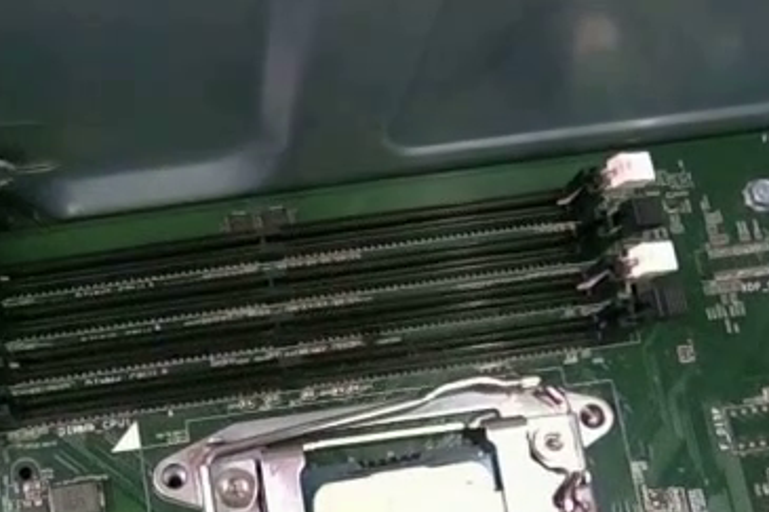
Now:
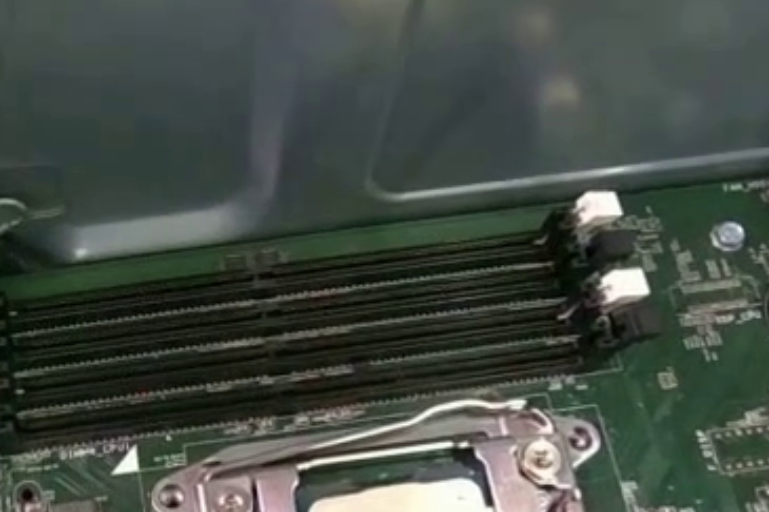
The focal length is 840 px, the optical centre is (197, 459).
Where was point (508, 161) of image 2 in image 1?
[537, 114]
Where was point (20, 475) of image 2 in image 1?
[17, 452]
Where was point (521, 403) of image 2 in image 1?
[535, 380]
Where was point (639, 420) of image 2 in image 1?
[654, 396]
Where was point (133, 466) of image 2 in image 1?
[135, 443]
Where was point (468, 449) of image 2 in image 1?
[479, 430]
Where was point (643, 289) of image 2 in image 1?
[670, 264]
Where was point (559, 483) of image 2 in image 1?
[570, 466]
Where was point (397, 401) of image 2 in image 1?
[407, 375]
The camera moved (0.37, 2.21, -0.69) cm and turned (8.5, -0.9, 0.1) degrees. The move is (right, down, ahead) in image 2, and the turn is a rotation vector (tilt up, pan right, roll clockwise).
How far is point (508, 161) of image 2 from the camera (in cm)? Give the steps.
Same point in image 1: (537, 114)
Lens distortion: small
Corrected for the turn = (537, 114) rotated by (-8.5, 0.9, -0.1) degrees = (535, 250)
Disparity in y = 250 - 161 = 89 px
Pixels from centre = 250 - 459 = -209 px
Depth = (focal length · move down - pixels from centre · move ahead) / disparity = (840 · 2.21 - (-209) · (-0.69)) / 89 = (1856.4 - 144.21) / 89 = 1712.19 / 89 = 19.2 cm
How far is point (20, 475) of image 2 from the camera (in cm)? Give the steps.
Same point in image 1: (17, 452)
Lens distortion: small
Corrected for the turn = (17, 452) rotated by (-8.5, 0.9, -0.1) degrees = (29, 578)
Disparity in y = 578 - 475 = 103 px
Pixels from centre = 578 - 459 = 119 px
Depth = (focal length · move down - pixels from centre · move ahead) / disparity = (840 · 2.21 - 119 · (-0.69)) / 103 = (1856.4 - (-82.11)) / 103 = 1938.51 / 103 = 18.8 cm
